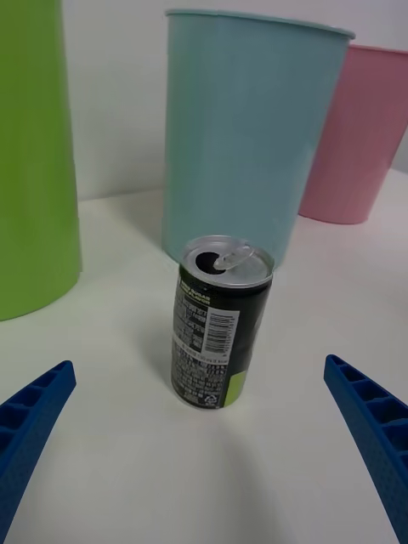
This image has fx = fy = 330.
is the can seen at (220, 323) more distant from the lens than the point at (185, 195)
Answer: nope
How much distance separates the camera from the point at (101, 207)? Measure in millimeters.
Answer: 469 millimetres
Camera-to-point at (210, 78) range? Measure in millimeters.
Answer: 255 millimetres
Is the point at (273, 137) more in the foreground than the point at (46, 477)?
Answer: nope
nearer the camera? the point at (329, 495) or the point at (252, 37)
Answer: the point at (329, 495)
